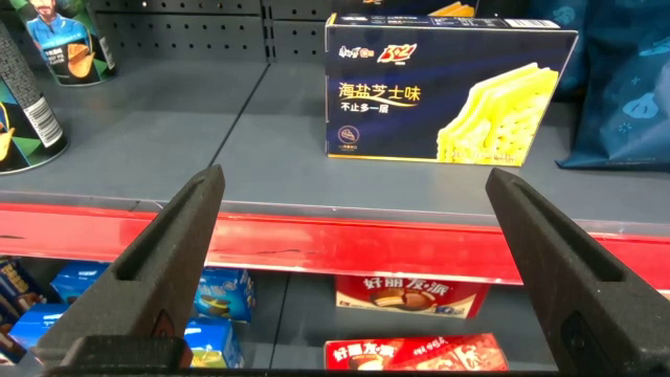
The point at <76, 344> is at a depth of 6 cm.
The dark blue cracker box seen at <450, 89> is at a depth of 24 cm.
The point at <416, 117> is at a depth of 26 cm.
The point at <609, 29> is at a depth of 29 cm.
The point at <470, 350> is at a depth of 46 cm.
